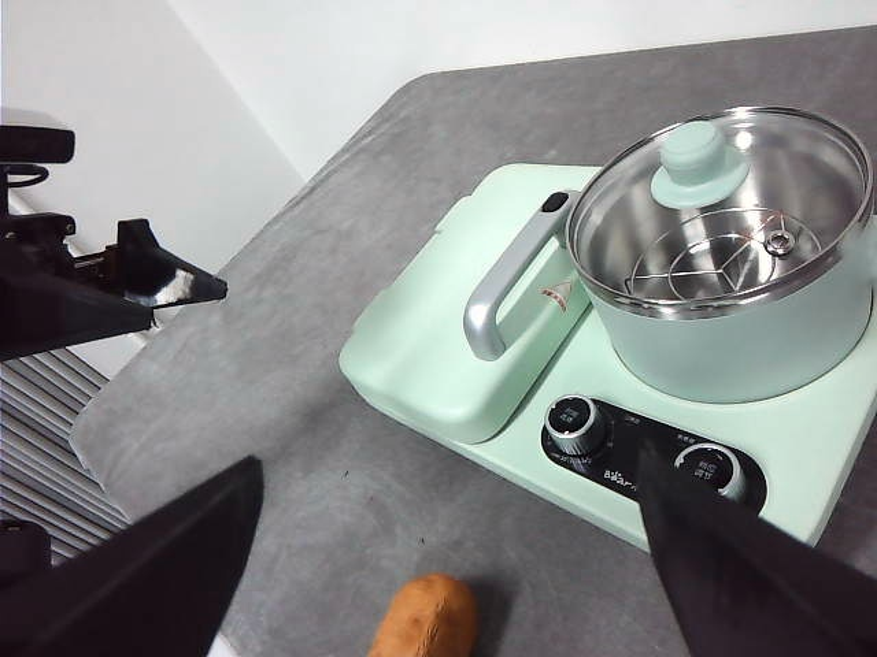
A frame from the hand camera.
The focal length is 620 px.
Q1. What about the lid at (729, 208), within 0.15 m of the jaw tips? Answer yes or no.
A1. no

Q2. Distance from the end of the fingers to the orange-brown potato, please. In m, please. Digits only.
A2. 0.281

